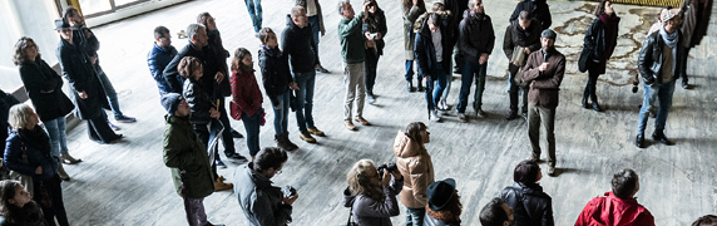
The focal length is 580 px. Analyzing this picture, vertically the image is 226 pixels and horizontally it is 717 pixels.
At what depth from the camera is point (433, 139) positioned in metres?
6.67

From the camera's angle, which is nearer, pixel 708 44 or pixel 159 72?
pixel 159 72

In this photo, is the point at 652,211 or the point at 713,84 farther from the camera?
the point at 713,84

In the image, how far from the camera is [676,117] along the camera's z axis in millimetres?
6896

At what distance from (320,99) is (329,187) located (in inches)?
80.1

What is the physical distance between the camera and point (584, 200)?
18.1 ft

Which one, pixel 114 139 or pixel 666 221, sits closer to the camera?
pixel 666 221

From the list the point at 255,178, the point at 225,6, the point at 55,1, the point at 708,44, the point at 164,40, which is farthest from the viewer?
the point at 225,6

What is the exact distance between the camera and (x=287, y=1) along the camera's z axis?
1145cm

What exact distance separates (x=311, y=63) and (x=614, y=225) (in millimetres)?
3631

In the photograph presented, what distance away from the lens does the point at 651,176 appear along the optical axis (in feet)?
19.2

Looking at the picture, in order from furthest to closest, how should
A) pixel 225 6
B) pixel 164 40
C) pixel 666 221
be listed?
pixel 225 6 → pixel 164 40 → pixel 666 221

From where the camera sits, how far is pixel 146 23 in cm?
1084

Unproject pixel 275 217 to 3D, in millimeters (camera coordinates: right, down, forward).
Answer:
(-504, 653, 3795)

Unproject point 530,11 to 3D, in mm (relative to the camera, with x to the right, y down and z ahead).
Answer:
(2061, -1197, 6631)

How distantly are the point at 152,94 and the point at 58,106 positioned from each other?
2103 millimetres

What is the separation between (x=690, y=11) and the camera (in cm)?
688

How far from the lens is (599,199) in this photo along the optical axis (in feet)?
11.6

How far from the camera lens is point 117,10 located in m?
11.0

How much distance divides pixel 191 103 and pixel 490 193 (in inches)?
115

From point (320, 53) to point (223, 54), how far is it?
2.77m

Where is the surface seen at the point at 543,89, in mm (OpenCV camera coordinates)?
(1775, -220, 5354)

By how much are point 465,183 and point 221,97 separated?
105 inches
